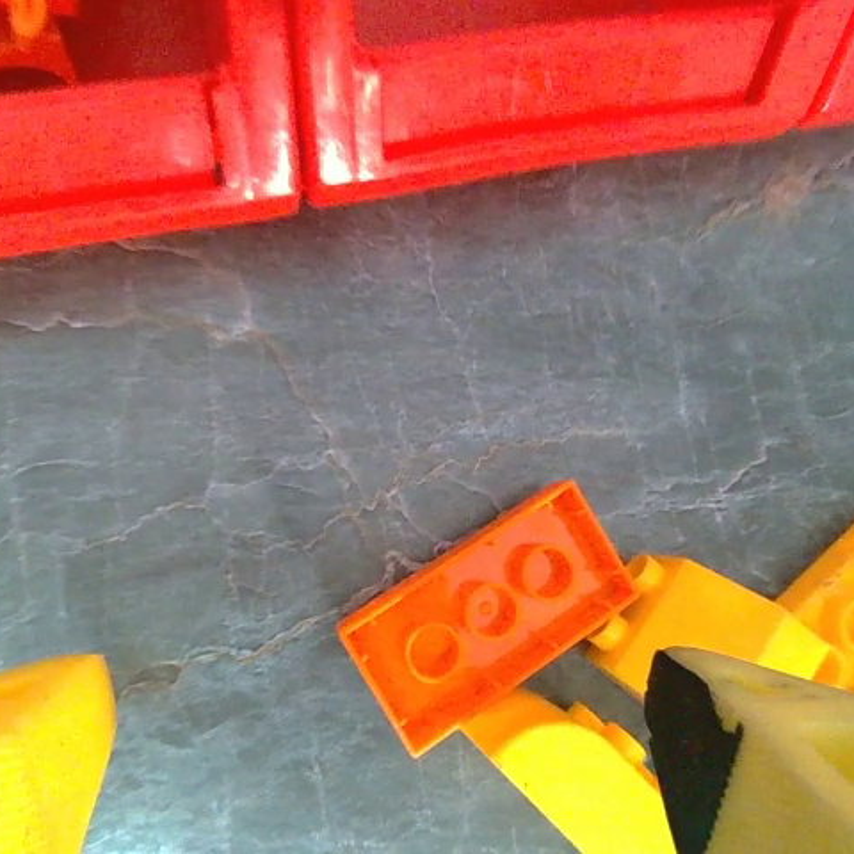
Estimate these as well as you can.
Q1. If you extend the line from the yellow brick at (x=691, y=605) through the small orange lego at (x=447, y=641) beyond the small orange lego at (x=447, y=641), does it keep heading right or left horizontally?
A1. left

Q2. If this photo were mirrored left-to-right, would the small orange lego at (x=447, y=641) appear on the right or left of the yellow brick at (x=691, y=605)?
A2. right

